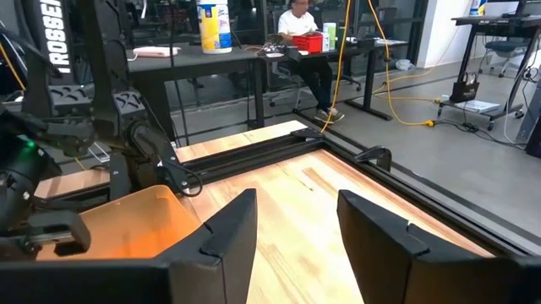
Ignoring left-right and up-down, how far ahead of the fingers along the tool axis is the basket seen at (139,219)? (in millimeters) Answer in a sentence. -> Only counting the approach direction, the basket seen at (139,219) is forward of the fingertip plane by 240 mm.
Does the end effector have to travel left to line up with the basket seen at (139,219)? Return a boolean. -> true
